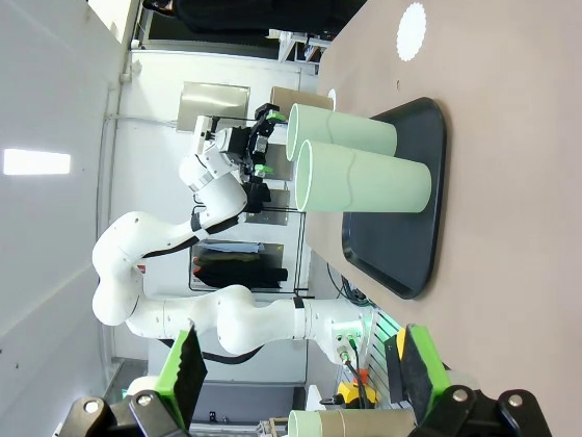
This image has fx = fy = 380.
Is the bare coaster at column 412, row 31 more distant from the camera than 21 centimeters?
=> yes
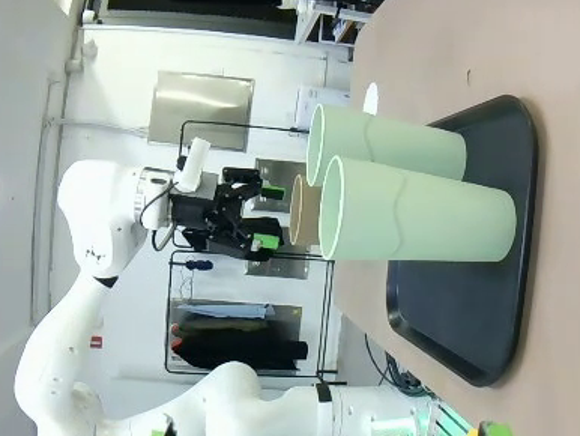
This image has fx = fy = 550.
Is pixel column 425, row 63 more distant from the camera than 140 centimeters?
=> no
